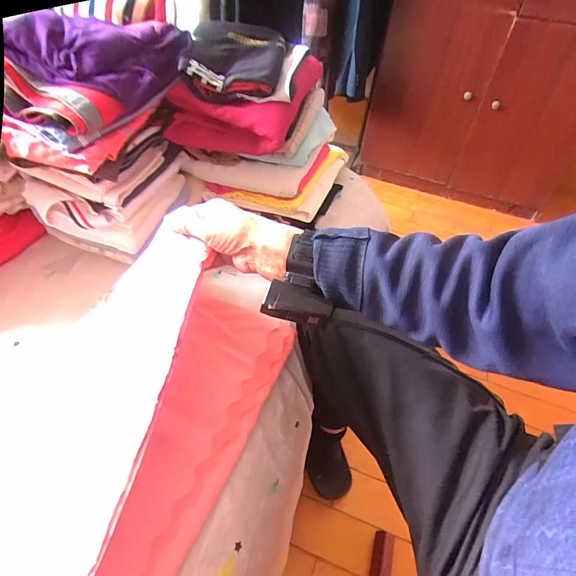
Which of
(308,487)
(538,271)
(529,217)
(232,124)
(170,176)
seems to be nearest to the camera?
(538,271)

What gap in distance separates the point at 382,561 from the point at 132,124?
0.881 m

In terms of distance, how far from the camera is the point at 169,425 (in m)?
0.461

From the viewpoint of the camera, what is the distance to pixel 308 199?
2.510 ft

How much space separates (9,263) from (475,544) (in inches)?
29.72

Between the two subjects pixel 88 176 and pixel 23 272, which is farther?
pixel 23 272

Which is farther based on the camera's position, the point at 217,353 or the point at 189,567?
the point at 217,353

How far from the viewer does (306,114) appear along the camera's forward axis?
70.8 cm

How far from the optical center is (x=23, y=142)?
531mm

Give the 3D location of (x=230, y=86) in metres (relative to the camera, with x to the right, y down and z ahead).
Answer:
(-0.092, -0.322, 0.615)

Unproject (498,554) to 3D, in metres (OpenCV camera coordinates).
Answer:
(0.177, 0.224, 0.324)

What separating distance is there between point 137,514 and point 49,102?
20.32 inches

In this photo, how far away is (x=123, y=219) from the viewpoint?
23.72 inches

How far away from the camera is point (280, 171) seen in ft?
2.310

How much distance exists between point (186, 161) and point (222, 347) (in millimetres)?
390

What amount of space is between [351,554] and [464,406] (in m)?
0.468

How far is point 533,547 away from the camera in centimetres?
23.5

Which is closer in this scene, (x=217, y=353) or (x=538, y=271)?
(x=538, y=271)

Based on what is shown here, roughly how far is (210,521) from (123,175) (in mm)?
486

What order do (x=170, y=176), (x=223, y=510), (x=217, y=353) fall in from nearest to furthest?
(x=223, y=510) < (x=217, y=353) < (x=170, y=176)

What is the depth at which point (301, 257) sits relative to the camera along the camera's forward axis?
1.254ft

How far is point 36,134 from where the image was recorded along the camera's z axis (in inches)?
20.66

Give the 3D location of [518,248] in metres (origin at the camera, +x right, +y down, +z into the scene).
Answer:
(0.176, -0.030, 0.294)
